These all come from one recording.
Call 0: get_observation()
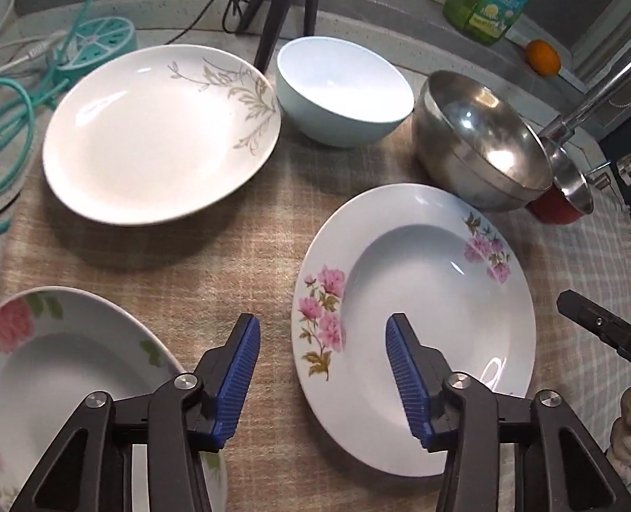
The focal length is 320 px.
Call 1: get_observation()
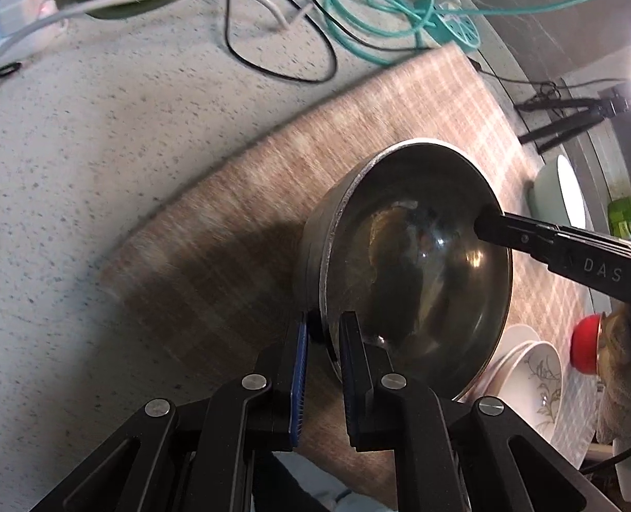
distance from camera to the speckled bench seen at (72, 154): 15.9 centimetres.
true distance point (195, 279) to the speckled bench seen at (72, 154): 12.6 centimetres.
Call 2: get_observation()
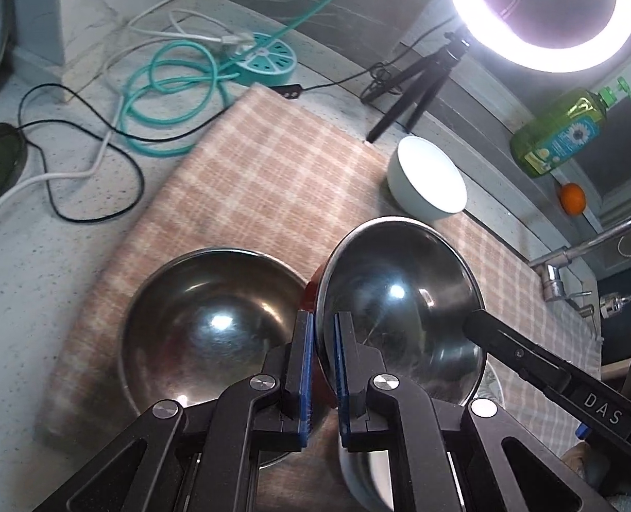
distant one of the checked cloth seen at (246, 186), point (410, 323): The checked cloth seen at (246, 186).
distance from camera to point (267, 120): 34.8 centimetres.
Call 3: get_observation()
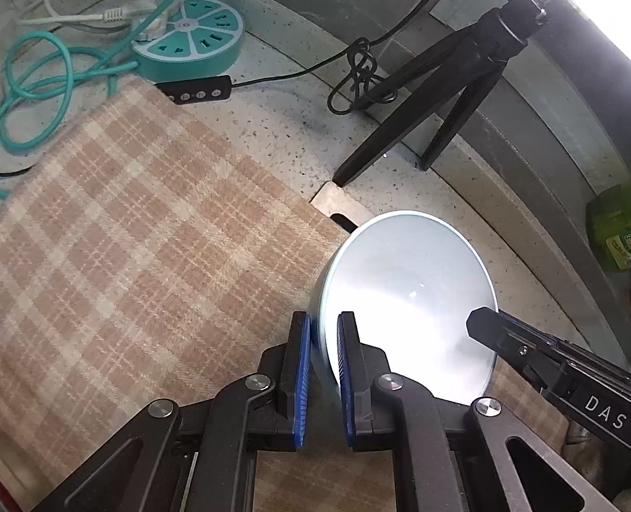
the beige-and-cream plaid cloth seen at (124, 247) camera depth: 16.8 centimetres.
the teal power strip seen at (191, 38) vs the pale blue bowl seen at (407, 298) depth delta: 5.3 centimetres.
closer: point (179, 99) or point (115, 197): Point (115, 197).
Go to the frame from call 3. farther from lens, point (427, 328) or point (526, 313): Point (526, 313).
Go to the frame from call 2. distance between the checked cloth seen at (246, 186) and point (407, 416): 27.8 centimetres.
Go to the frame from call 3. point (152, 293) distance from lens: 16.9 centimetres.
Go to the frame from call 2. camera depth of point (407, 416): 6.6 centimetres.
